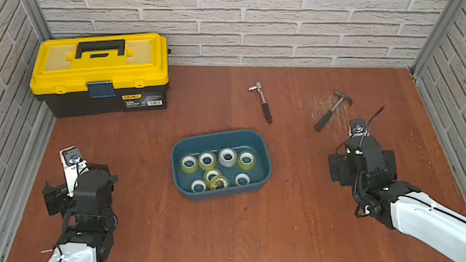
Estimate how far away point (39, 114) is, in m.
1.162
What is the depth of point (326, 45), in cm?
120.3
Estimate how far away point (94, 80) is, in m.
0.982
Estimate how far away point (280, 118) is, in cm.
111.0
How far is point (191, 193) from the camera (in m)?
0.924
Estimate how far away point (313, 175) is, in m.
0.989
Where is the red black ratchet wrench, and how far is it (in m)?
(267, 111), 1.110 m
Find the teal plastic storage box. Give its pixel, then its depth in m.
(208, 165), 0.978 m
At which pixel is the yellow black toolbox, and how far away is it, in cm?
(77, 75), 98.8 cm
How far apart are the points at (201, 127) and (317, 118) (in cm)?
34.6
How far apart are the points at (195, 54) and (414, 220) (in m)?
0.824
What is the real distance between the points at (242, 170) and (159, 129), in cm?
27.1
